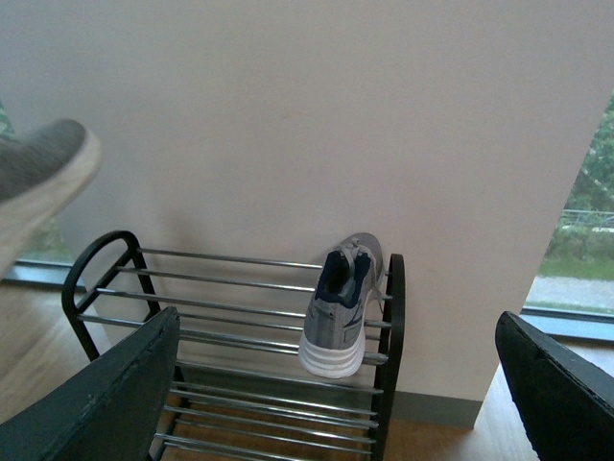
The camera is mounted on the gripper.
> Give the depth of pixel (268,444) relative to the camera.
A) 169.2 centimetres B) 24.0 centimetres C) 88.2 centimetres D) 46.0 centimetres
C
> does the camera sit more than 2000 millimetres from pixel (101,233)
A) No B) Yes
A
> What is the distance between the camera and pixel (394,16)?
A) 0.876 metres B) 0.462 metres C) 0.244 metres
B
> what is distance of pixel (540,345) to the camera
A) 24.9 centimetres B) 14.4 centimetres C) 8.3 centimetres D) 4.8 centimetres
C
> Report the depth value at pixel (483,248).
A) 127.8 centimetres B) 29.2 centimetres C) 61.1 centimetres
C
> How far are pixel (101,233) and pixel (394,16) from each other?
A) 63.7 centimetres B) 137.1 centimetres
A
